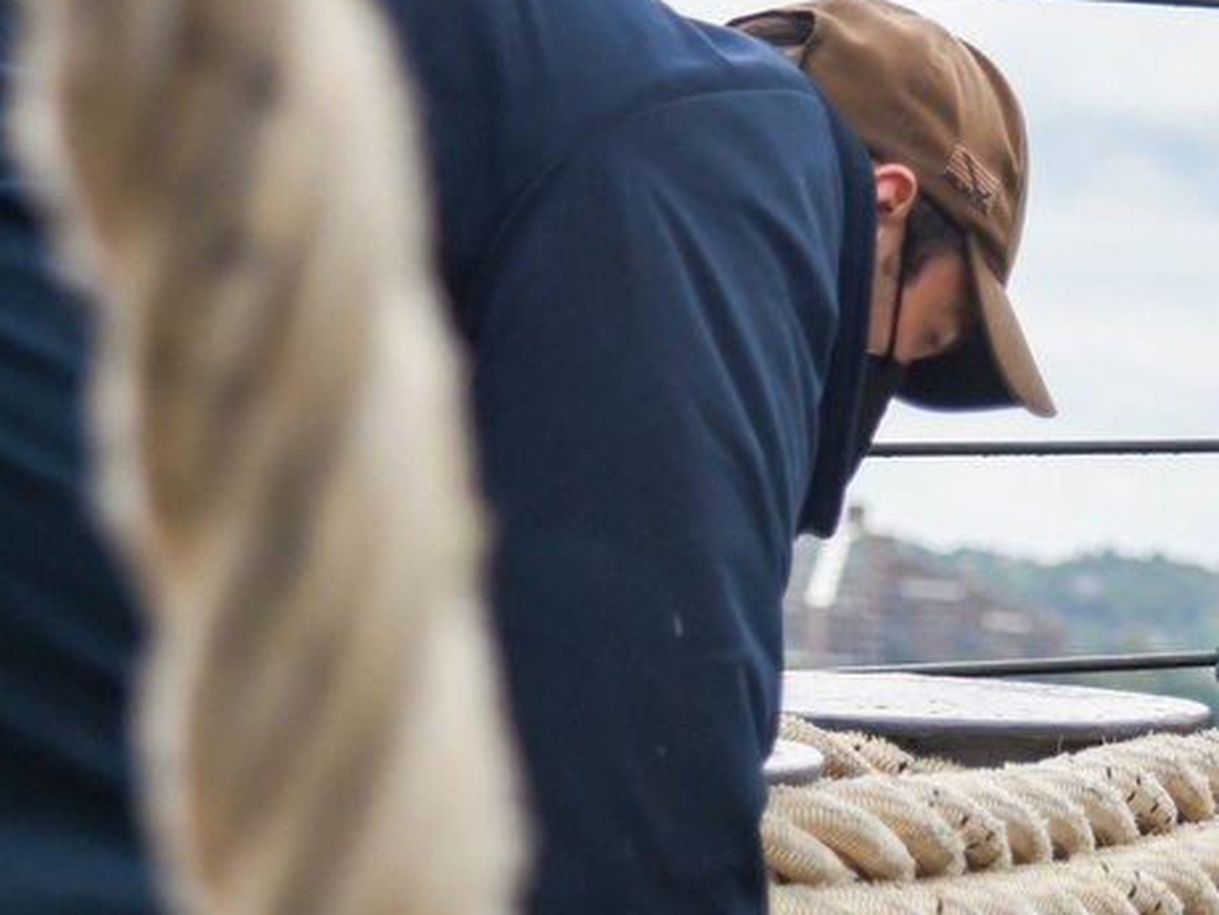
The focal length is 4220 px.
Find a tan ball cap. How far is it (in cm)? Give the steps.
Pixel: (953, 170)
Edge pixels: (873, 1), (1037, 413)
Size in pixels = √((1037 - 873)² + (413 - 1)²) = 443 px
Actual size ≈ 26.5 cm
Depth = focal length · actual size / size in pixels = 4220 · 26.5 / 443 = 252.4 cm
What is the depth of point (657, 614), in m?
1.969
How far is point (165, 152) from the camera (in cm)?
124.9
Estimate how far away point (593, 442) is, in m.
1.980
